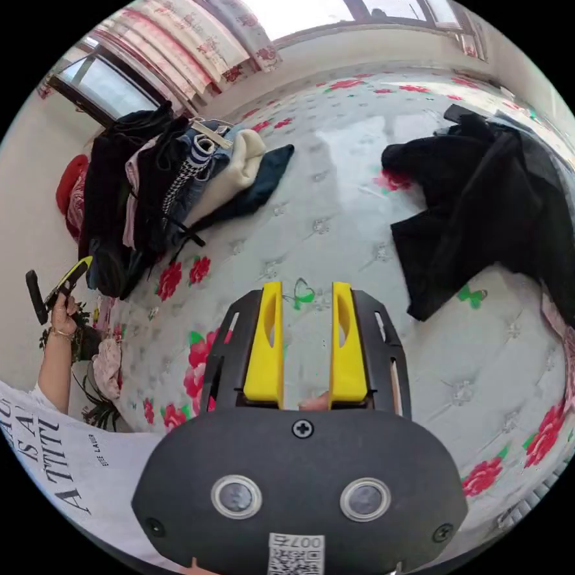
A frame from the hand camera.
Please report how much more distance separates the camera from the spot at (248,242) than from the spot at (446,300). Measure in inches. -> 8.2 inches
Please report how much more distance separates the camera from the spot at (298,249) than from the spot at (361,278). Measure in inches. -> 2.6 inches
Please report how much more distance separates the camera from the spot at (384,163) than from the spot at (411,224). Measure in inches. -> 2.7 inches
